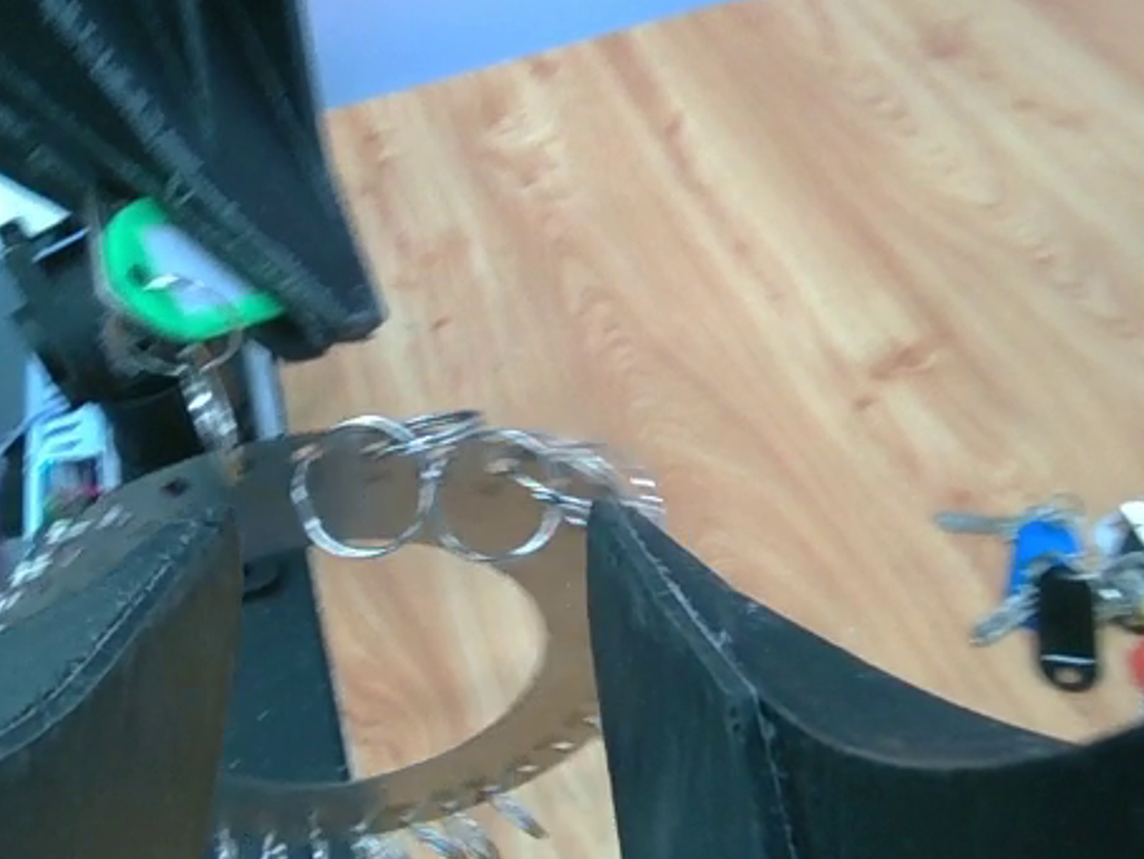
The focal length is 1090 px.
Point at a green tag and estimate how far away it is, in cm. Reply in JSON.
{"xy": [177, 290], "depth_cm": 15.5}
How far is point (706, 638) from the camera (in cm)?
9.2
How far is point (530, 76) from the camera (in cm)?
69.3
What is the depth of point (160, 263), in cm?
15.3
